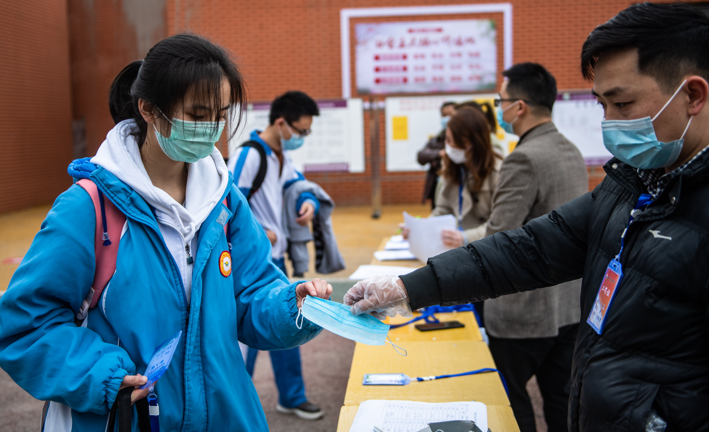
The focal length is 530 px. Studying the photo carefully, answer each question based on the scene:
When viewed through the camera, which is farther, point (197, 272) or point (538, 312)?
point (538, 312)

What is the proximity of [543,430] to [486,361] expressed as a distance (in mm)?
1308

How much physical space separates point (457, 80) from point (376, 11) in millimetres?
2090

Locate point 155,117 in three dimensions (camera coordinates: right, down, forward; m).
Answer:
(-0.55, -0.27, 1.46)

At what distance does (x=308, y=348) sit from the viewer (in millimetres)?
4529

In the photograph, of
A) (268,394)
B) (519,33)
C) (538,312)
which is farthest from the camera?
(519,33)

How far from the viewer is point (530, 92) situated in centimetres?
267

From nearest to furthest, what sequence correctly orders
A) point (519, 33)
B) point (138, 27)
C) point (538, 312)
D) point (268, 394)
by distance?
point (538, 312)
point (268, 394)
point (519, 33)
point (138, 27)

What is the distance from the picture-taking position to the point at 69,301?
1.25 m

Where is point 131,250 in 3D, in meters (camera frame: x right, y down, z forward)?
(-0.55, 0.09, 1.30)

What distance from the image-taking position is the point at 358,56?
10.6 m

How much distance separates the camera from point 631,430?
3.72 feet

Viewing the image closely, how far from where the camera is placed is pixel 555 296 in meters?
2.51

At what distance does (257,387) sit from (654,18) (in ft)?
11.1

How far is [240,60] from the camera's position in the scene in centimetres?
174

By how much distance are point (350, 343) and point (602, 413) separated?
3516mm

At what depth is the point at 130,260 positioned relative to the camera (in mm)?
1292

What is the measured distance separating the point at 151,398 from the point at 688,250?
49.6 inches

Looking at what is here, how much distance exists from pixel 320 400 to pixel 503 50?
8751mm

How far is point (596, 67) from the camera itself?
133cm

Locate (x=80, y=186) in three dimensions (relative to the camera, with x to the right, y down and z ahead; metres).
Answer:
(-0.67, -0.07, 1.30)

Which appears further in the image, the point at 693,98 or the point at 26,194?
the point at 26,194
